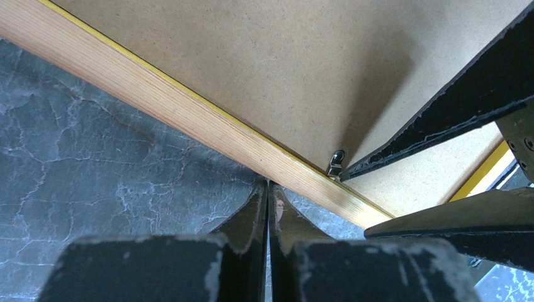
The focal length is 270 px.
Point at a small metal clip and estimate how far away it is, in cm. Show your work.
Pixel: (336, 162)
Endpoints: (333, 176), (338, 150)
Size in the image = sqrt((338 - 333)^2 + (176 - 150)^2) = 26 px
True size ≈ 1.5 cm
Depth = focal length * true size / size in the image = 270 * 1.5 / 26 = 15.6 cm
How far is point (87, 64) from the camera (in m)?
0.086
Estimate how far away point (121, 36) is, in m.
0.094
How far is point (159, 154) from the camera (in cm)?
12.6
